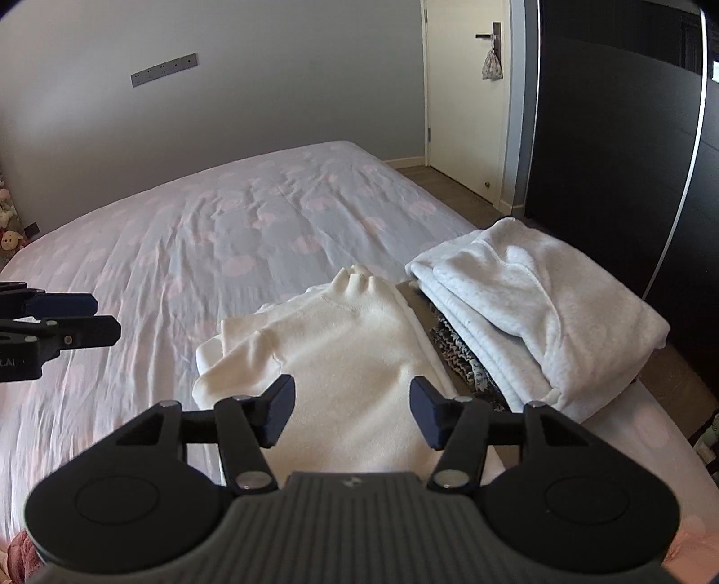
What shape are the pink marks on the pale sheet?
Roughly round spots
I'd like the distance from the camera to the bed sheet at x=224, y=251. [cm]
74.7 cm
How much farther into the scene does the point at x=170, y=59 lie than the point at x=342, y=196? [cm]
43.7 cm
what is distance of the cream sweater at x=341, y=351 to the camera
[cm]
33.7 cm
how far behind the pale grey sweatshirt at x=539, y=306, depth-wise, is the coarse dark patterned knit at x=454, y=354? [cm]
5.6 cm
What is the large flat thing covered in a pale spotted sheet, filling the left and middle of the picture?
It is a bed.
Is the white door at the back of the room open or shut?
The white door is shut.
